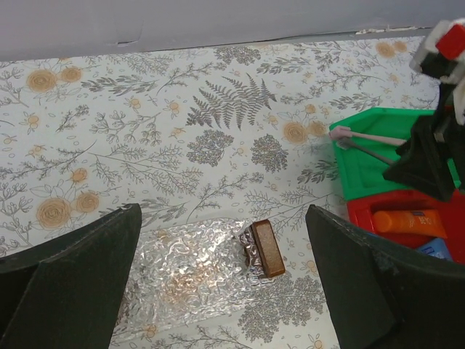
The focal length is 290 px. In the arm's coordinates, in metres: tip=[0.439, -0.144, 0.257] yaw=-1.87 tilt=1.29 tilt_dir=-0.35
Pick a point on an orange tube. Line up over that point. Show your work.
Orange tube: at (422, 222)
Where the gripper would land: (192, 263)
Error right in the picture ≈ 0.312 m
Error up in the picture ≈ 0.058 m
Picture right, in the arm's axes = (cos(yaw), sin(yaw)) = (cos(-1.87), sin(-1.87)) = (-0.295, -0.956)
Picture up, in the arm's axes = (-sin(yaw), cos(yaw)) = (0.956, -0.295)
Move = error right × picture right + error up × picture up = 0.312 × (-0.295, -0.956) + 0.058 × (0.956, -0.295) = (-0.037, -0.315) m
New position = tip + move = (0.439, -0.144) + (-0.037, -0.315) = (0.402, -0.459) m
Length of the move = √((-0.037)² + (-0.315)²) = 0.317 m
Already lined up (within 0.02 m)? 0.317 ≥ 0.02, so no
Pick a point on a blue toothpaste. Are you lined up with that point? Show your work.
Blue toothpaste: at (437, 249)
Where the gripper would land: (192, 263)
Error right in the picture ≈ 0.336 m
Error up in the picture ≈ 0.024 m
Picture right, in the arm's axes = (cos(yaw), sin(yaw)) = (cos(-1.87), sin(-1.87)) = (-0.295, -0.956)
Picture up, in the arm's axes = (-sin(yaw), cos(yaw)) = (0.956, -0.295)
Move = error right × picture right + error up × picture up = 0.336 × (-0.295, -0.956) + 0.024 × (0.956, -0.295) = (-0.076, -0.328) m
New position = tip + move = (0.439, -0.144) + (-0.076, -0.328) = (0.363, -0.472) m
Length of the move = √((-0.076)² + (-0.328)²) = 0.337 m
Lined up (within 0.02 m)? 0.337 ≥ 0.02, so no
